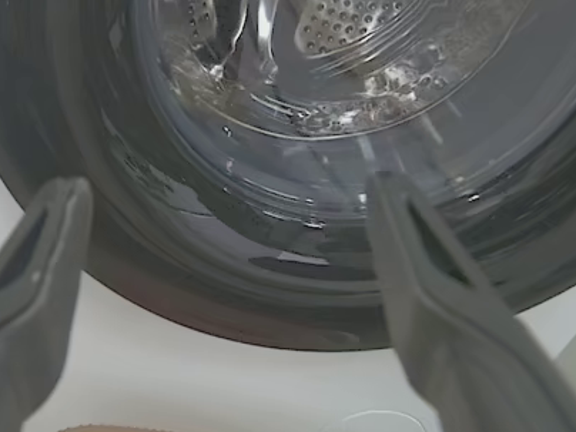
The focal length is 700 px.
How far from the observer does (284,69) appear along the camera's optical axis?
43.2 centimetres

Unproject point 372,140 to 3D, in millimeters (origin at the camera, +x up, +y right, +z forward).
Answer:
(50, 56, 466)

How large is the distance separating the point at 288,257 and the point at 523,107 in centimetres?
17.9

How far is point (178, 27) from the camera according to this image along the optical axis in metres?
0.389

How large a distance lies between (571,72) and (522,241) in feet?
0.365

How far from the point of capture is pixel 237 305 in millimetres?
462

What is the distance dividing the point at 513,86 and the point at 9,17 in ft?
1.030

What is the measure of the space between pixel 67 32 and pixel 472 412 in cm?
31.6

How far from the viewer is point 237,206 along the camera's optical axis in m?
0.438

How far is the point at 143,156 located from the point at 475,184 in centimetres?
21.0

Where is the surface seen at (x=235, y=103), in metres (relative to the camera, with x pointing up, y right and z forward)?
(0.070, -0.033, 0.429)

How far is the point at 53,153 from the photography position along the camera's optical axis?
0.376 metres

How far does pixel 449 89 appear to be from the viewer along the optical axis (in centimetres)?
46.7

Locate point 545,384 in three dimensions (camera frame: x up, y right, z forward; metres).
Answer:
(-0.016, 0.025, 0.074)

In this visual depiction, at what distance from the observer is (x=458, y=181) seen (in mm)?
457

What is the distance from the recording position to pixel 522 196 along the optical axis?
448 millimetres

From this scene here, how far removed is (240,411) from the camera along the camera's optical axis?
57.3 cm

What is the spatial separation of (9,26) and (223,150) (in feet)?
0.504
